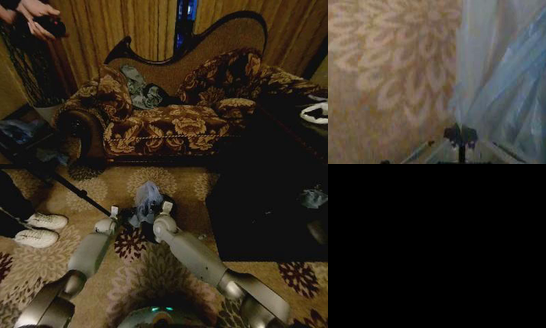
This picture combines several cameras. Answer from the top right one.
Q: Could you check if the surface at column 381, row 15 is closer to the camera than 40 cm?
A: No
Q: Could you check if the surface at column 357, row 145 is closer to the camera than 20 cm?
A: No
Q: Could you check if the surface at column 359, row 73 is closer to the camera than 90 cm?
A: Yes
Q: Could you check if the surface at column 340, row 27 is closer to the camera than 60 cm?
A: Yes
